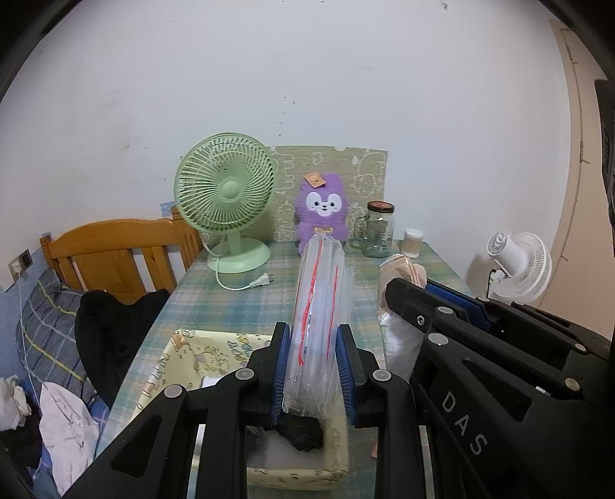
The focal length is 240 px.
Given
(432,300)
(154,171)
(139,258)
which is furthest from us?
(139,258)

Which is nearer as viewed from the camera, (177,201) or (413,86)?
(177,201)

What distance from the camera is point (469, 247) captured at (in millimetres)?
760

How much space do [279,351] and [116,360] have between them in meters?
0.78

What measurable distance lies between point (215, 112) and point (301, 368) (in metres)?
0.66

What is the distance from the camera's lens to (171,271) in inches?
28.27

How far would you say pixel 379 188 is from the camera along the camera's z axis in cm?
64.4

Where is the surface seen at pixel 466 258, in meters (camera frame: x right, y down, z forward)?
(0.615, -0.041, 0.783)

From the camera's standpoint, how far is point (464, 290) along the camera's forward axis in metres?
0.48

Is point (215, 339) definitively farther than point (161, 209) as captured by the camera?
No

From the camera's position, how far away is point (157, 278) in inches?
28.27

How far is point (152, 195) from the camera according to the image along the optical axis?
0.59 m

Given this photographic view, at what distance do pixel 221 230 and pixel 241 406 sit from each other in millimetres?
465

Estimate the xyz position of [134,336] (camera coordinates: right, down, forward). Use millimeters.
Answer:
(-591, 228, 612)

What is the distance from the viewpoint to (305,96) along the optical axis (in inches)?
19.72

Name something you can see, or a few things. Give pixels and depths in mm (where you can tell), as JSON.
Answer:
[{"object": "pale yellow fabric storage box", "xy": [185, 361], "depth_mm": 246}, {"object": "wooden headboard", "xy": [115, 253], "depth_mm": 647}, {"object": "clear inflated air-cushion pack", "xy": [321, 292]}]

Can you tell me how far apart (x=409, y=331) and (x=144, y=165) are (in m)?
0.78

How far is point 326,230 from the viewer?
1.925ft
